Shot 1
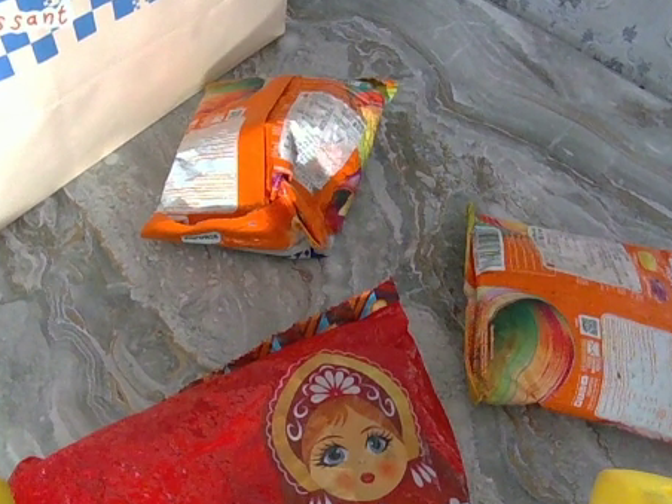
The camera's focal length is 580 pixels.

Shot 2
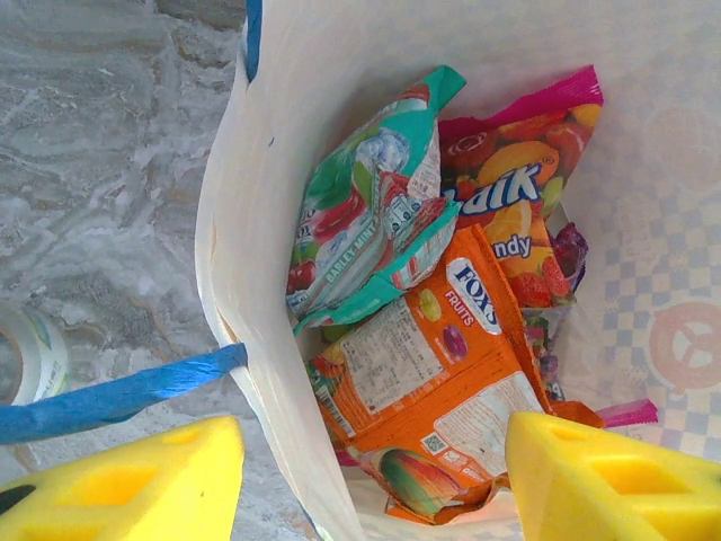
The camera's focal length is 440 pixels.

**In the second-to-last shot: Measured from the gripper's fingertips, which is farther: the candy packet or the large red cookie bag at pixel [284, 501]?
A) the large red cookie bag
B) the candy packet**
B

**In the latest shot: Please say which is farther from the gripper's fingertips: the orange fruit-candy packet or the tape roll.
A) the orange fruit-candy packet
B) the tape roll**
B

